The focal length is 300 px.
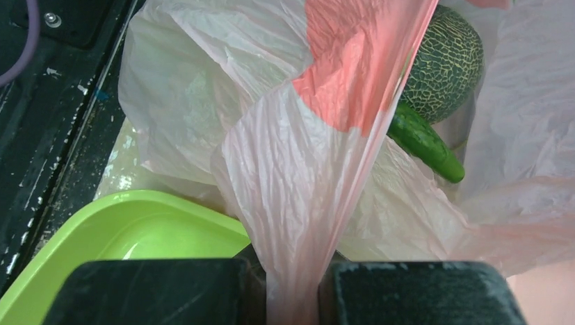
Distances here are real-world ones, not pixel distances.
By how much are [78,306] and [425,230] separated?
0.216 m

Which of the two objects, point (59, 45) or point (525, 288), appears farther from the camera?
point (525, 288)

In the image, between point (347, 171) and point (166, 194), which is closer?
point (347, 171)

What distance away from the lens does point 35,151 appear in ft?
0.920

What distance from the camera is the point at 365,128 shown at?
0.095m

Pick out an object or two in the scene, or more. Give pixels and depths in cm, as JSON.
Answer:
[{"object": "netted dark green round fruit", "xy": [443, 60], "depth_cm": 24.2}, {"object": "bag", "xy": [322, 203], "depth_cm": 8.9}, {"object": "cucumber", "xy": [422, 142], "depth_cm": 24.4}]

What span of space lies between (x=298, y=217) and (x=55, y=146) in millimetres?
297

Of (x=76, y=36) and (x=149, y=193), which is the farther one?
(x=76, y=36)

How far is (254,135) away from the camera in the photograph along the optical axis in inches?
3.82

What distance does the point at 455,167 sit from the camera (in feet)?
0.798

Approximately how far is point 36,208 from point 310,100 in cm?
30.1

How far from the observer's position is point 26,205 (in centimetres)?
27.5

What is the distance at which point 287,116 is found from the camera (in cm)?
9.8

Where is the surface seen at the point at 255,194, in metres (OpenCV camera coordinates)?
(-0.010, 0.010, 0.091)

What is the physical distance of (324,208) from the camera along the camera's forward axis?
0.291ft

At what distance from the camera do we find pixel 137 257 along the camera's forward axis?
0.930 ft

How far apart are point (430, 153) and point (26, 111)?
0.362 m

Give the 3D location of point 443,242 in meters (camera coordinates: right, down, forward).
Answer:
(0.108, 0.055, 0.204)
